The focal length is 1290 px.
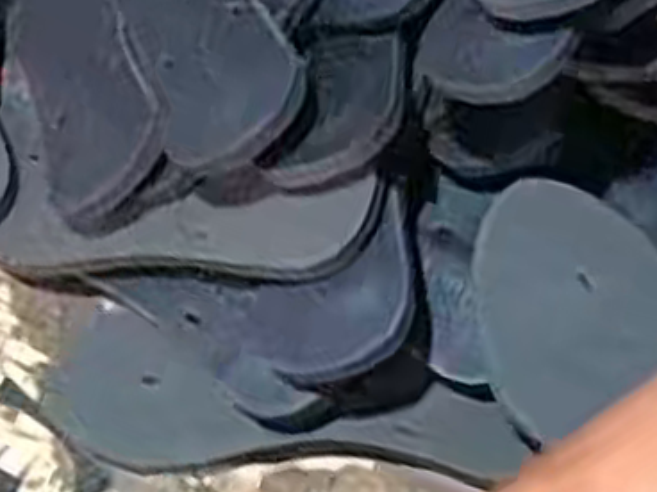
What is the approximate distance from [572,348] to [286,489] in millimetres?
138

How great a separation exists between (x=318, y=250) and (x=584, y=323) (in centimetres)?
11.4

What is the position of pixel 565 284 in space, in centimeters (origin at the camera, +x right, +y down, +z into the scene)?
(9.8, 1.6, 53.5)

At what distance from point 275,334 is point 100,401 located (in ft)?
0.298

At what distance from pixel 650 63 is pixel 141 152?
22.4cm

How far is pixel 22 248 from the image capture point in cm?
59.1

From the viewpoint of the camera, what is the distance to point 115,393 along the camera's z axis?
57.5cm

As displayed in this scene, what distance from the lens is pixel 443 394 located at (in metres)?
0.543

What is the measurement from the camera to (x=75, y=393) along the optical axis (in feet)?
1.905

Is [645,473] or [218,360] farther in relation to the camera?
[218,360]

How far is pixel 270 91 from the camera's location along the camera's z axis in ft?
1.761

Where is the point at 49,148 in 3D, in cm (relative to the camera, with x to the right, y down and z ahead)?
(-13.2, -4.6, 61.1)

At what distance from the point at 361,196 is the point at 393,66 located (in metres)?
0.058

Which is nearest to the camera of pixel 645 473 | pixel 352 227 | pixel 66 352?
pixel 645 473

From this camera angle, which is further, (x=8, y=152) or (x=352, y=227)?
(x=8, y=152)

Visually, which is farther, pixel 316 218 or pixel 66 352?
pixel 66 352

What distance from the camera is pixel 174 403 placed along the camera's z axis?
1.834 ft

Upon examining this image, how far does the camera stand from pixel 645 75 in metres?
0.545

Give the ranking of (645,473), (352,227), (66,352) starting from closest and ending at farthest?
(645,473) → (352,227) → (66,352)

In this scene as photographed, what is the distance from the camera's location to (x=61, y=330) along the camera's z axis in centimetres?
60.1

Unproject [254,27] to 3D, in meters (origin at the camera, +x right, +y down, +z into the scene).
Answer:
(-0.032, -0.093, 0.544)

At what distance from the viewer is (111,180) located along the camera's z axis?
0.572 m

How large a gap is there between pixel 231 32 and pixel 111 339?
15.0 centimetres
